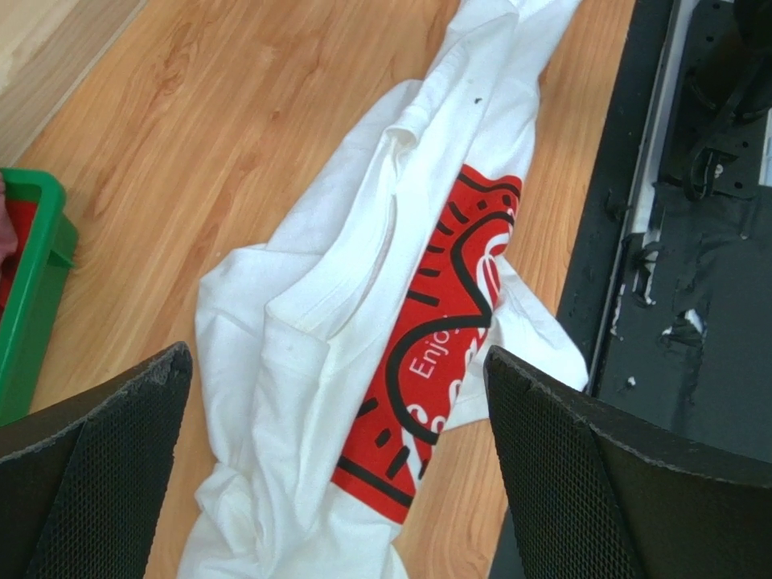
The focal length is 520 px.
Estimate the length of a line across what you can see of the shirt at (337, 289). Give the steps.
Real size ≈ 23.0 cm
Edge pixels: (199, 289), (530, 289)
Size in pixels = 530 - 199 = 331 px
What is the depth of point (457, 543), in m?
0.329
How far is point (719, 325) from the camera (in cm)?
36.8
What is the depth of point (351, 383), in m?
0.316
